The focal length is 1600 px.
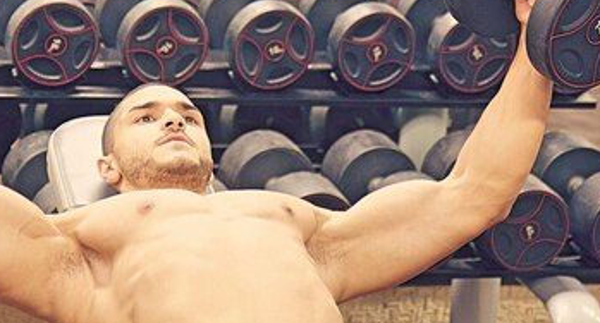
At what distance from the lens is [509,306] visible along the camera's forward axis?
4397 millimetres

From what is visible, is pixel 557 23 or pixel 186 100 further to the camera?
pixel 186 100

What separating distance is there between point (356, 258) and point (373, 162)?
114 centimetres

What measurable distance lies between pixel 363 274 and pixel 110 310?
1.53 feet

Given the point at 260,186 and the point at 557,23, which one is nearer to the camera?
the point at 557,23

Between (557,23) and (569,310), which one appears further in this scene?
(569,310)

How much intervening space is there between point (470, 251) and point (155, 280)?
1345 mm

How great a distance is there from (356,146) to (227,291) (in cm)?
144

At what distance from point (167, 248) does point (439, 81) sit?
150cm

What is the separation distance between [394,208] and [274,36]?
42.9 inches

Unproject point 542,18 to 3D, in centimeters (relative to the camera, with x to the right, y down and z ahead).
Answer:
(37, -22, 249)

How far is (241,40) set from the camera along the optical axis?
3.80m

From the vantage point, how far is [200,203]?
2.80m

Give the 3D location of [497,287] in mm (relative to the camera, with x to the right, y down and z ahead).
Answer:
(489, 313, 4016)

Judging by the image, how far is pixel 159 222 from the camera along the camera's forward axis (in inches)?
108

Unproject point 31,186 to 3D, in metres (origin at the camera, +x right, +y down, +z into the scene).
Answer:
(-0.63, 0.06, 3.75)

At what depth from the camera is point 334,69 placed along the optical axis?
12.9 ft

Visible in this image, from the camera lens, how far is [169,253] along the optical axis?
2.67 meters

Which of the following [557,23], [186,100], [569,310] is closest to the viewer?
[557,23]

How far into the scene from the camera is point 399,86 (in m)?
4.03

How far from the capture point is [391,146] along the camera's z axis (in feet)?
13.2

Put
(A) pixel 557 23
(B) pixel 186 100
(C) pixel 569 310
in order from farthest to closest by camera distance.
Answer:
(C) pixel 569 310
(B) pixel 186 100
(A) pixel 557 23

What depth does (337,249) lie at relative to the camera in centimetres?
287
